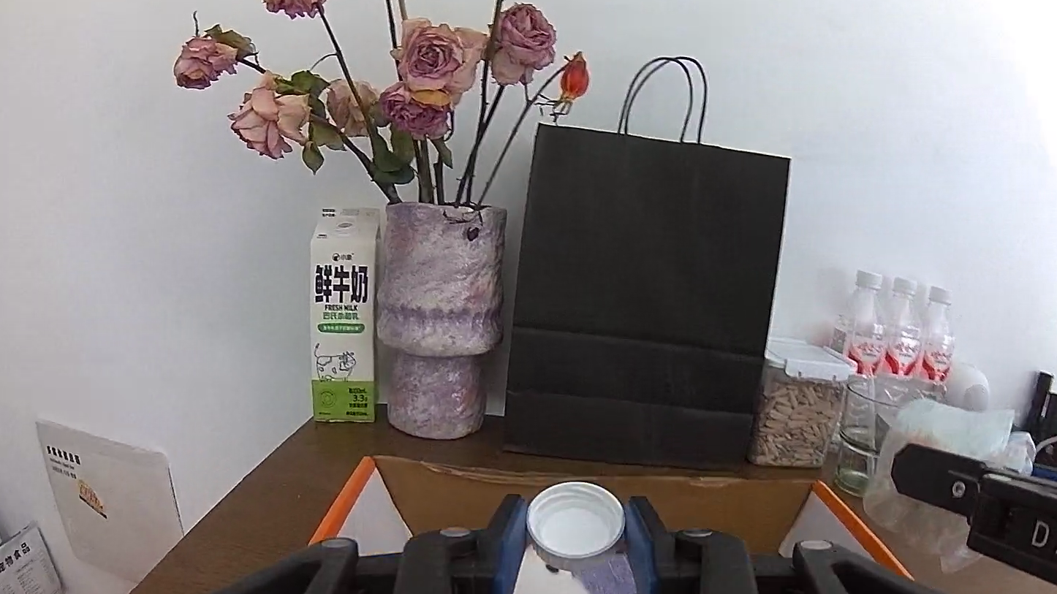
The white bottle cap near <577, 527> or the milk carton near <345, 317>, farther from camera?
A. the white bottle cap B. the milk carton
B. the milk carton

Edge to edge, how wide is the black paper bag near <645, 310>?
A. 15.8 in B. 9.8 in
B. 9.8 in

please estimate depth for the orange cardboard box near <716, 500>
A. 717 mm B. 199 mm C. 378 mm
C. 378 mm

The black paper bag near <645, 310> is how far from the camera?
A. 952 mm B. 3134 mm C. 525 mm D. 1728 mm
C. 525 mm

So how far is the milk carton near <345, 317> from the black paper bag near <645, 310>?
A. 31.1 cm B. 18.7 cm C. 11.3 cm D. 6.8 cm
A. 31.1 cm

